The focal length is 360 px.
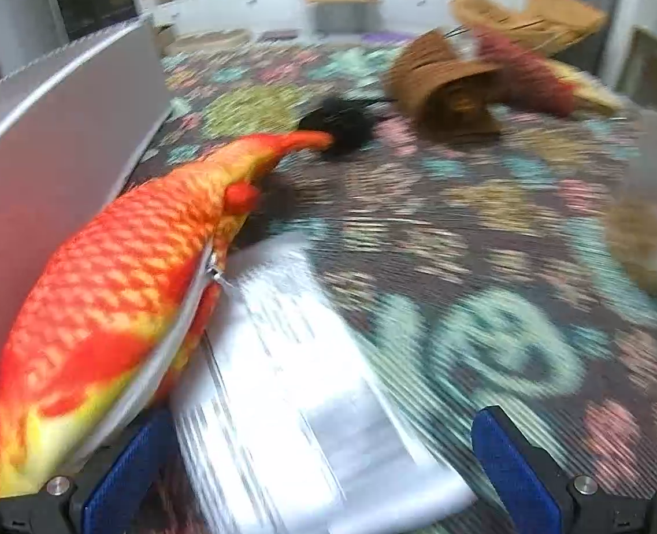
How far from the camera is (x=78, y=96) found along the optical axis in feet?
0.517

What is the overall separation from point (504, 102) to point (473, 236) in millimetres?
210

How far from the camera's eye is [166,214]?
0.117m

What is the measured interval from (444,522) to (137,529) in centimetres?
11.6

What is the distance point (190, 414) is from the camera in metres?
0.100

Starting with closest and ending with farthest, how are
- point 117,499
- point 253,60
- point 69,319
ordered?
1. point 117,499
2. point 69,319
3. point 253,60

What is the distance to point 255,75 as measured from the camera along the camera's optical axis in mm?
331

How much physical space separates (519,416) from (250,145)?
0.174 m

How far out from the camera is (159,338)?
9.7 centimetres

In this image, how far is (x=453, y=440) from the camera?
0.118m

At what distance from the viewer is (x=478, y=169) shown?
0.223m

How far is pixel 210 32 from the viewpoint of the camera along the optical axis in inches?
83.16

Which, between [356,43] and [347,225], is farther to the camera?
[356,43]

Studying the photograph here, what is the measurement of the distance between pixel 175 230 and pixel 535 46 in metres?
1.951

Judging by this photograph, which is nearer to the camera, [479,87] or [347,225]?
[347,225]

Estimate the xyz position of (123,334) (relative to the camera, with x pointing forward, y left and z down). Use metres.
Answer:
(0.089, 0.059, 0.018)

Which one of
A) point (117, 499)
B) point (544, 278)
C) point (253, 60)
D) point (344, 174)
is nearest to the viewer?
point (117, 499)

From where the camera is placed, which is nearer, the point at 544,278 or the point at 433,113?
the point at 544,278

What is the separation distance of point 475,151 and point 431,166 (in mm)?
48

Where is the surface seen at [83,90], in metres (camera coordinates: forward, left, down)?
(0.162, 0.148, -0.115)

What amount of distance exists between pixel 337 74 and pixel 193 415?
0.337m

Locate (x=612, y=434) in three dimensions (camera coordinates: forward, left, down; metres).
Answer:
(0.111, -0.133, 0.072)

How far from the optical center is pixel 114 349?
86 millimetres
